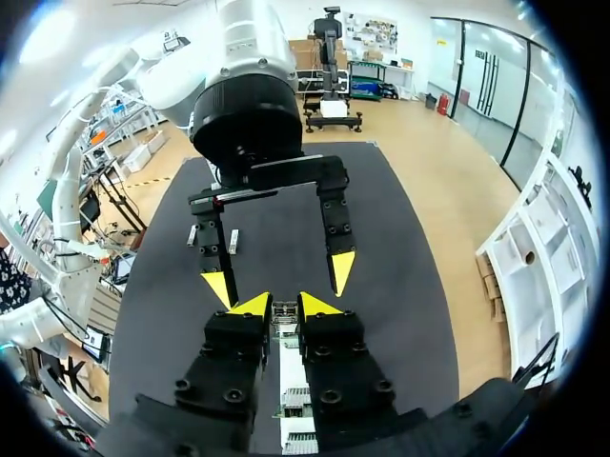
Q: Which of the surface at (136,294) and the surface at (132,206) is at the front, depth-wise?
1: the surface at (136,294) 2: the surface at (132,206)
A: 1: the surface at (136,294)
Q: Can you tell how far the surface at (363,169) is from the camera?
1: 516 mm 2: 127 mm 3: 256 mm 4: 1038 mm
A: 1: 516 mm
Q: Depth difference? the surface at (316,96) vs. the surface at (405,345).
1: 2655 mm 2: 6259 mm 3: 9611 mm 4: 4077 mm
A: 1: 2655 mm
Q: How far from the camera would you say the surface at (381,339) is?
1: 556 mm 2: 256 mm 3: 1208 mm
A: 2: 256 mm
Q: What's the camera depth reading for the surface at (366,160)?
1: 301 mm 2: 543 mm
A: 2: 543 mm
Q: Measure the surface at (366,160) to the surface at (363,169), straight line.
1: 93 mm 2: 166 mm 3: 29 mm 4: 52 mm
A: 4: 52 mm
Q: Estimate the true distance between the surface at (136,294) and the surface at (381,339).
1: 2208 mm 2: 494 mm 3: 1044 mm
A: 2: 494 mm
